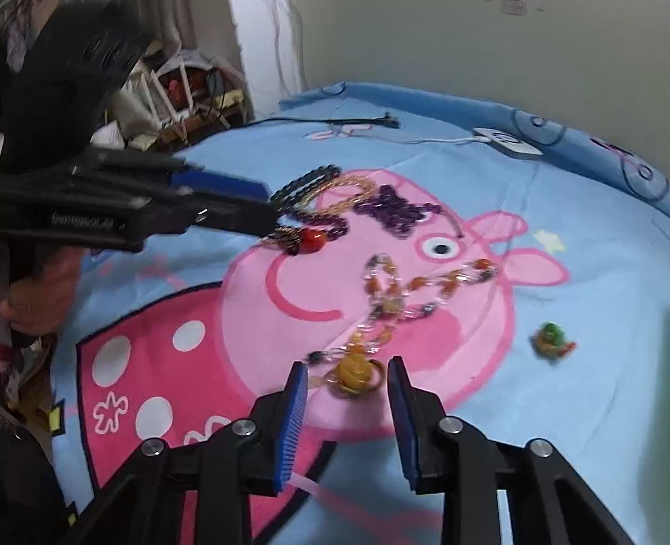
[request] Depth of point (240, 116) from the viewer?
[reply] I'd estimate 69.0 centimeters.
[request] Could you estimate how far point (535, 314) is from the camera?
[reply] Approximately 14.4 centimeters.
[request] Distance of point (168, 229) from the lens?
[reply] Approximately 11.1 centimeters.
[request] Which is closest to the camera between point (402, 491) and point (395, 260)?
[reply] Pretty sure it's point (402, 491).
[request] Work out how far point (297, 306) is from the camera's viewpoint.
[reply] 17.5 centimeters or so.
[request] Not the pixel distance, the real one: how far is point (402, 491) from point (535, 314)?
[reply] roughly 11.7 centimeters
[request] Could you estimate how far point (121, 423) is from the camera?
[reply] It's roughly 13.1 centimeters from the lens.
